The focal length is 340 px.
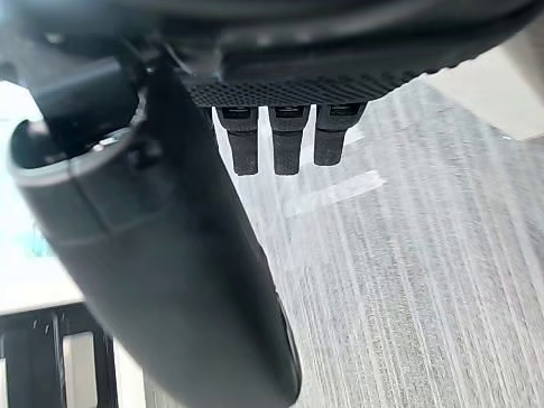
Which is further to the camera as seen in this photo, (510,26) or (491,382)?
(491,382)

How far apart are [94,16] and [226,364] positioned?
0.197 ft

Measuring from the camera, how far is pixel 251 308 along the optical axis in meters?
0.061

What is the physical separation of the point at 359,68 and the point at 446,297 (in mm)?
642

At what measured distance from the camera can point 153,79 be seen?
0.162 feet

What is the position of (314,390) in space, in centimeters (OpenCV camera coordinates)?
(10.1, 44.6, 80.9)

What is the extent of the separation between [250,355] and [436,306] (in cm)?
64.3

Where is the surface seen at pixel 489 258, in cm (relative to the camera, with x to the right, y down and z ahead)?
(35.1, 8.8, 55.1)

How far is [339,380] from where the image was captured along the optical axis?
0.757 m

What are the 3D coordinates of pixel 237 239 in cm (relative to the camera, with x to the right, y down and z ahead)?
(-0.6, 0.6, 5.9)

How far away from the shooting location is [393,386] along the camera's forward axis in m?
0.668

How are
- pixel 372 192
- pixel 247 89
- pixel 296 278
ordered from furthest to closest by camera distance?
pixel 296 278 > pixel 372 192 > pixel 247 89

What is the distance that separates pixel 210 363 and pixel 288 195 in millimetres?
822

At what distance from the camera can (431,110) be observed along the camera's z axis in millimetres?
621

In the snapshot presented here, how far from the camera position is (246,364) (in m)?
0.064

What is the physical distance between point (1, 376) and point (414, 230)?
1.126m

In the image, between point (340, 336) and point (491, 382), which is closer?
point (491, 382)

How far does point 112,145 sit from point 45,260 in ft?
5.296

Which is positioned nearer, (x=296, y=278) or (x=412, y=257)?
(x=412, y=257)

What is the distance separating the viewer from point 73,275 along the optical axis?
0.052 metres

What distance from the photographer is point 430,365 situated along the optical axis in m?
0.618

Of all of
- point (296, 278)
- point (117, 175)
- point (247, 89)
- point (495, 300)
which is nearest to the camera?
point (117, 175)

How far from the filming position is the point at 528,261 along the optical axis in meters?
0.514
